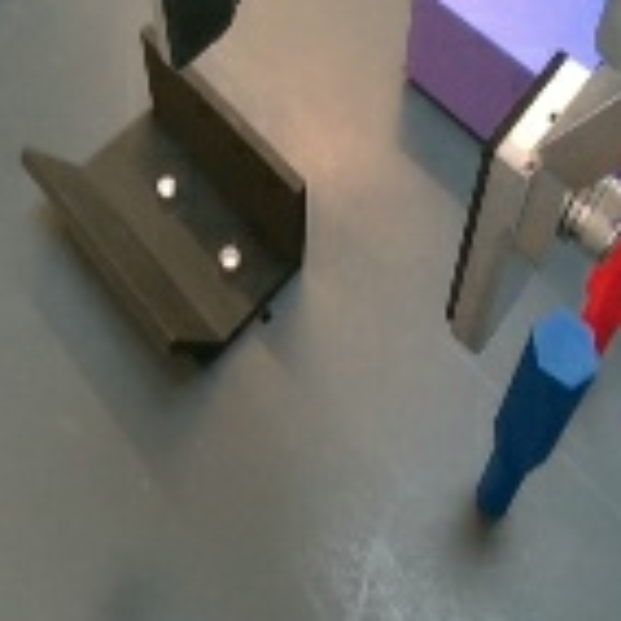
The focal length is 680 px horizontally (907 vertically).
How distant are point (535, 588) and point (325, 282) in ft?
0.48

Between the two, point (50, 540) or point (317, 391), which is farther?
point (317, 391)

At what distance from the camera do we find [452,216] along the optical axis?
376 millimetres

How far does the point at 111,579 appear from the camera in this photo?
0.953ft

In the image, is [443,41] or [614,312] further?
[443,41]

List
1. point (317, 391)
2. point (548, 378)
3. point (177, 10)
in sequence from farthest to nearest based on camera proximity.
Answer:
point (317, 391) → point (548, 378) → point (177, 10)

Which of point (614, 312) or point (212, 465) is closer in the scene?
point (614, 312)

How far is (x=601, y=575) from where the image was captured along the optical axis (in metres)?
0.30

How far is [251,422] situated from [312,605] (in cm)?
7.0

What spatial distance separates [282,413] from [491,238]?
0.21 meters

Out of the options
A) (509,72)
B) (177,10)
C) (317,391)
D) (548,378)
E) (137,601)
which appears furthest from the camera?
(509,72)

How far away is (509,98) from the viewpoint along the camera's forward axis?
0.36 m

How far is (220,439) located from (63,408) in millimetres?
77

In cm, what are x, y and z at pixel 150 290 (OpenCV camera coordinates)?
(-7.5, -0.7, 31.7)

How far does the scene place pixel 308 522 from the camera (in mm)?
303

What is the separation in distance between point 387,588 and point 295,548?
0.135 feet

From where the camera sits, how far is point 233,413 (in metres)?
0.32

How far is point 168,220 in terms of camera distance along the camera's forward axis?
0.36 metres

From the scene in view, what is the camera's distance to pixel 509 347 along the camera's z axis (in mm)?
342

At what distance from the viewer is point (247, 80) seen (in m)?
0.41

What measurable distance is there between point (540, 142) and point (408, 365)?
23.3 centimetres

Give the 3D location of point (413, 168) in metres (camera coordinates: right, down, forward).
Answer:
(0.058, -0.061, 0.390)

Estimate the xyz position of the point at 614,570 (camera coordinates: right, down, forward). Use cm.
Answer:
(13.1, 8.4, 29.8)
